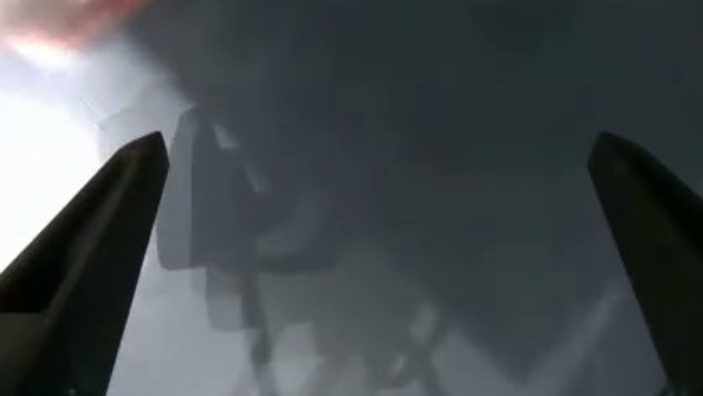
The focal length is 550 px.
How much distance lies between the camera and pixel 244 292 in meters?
0.164

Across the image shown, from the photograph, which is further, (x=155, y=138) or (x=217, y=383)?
(x=217, y=383)

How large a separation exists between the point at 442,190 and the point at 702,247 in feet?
0.305

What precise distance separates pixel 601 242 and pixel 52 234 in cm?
17.8

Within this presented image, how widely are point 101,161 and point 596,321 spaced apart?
0.175 meters

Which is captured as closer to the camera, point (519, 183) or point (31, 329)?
point (31, 329)

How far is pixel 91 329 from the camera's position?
3.46 inches

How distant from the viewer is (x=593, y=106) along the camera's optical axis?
0.193 m

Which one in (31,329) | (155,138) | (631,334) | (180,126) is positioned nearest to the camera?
(31,329)

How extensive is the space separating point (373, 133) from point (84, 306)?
104 mm

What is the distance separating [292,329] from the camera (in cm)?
17.0

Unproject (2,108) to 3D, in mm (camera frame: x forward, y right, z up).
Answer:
(139, -91, 23)

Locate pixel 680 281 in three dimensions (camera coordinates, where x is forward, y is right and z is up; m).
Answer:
(0.092, 0.054, -0.013)

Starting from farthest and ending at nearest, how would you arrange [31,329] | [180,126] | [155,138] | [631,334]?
[631,334]
[180,126]
[155,138]
[31,329]

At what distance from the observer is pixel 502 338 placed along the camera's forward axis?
19.3 cm

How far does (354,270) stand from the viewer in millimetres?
174

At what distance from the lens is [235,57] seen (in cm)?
15.5

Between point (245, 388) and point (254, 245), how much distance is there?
0.044 metres

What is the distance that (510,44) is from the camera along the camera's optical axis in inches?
7.10

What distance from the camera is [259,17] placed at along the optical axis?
0.511 feet

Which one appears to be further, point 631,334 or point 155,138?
point 631,334

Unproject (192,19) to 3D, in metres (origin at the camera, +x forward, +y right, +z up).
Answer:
(0.151, -0.045, 0.050)
